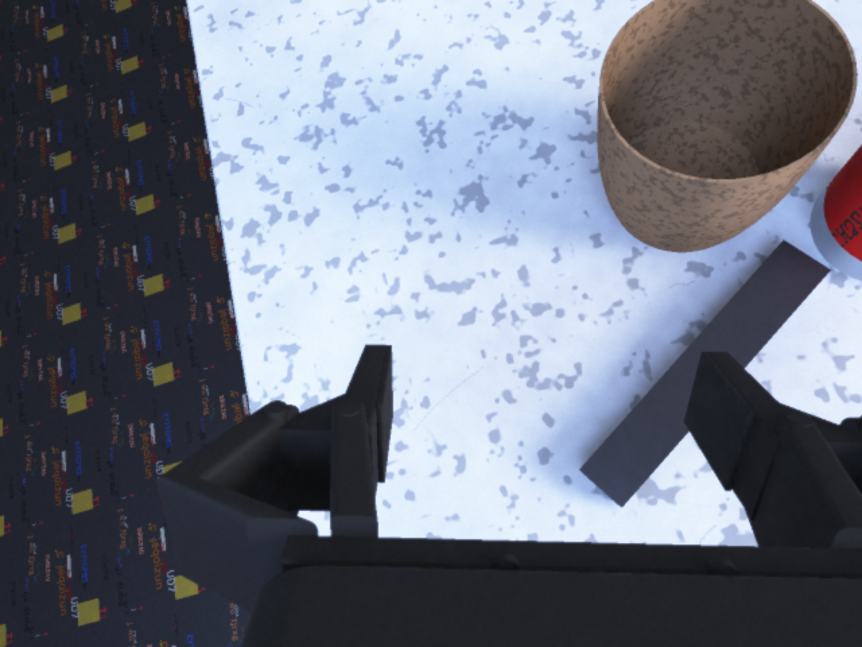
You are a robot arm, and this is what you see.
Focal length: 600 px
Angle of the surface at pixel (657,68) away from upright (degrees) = 4
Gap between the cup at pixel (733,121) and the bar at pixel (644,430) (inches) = 0.5
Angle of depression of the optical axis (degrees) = 70
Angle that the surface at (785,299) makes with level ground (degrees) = 0
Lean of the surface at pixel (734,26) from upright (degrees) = 1
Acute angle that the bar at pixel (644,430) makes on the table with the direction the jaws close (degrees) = 47
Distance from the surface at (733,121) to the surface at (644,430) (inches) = 5.7
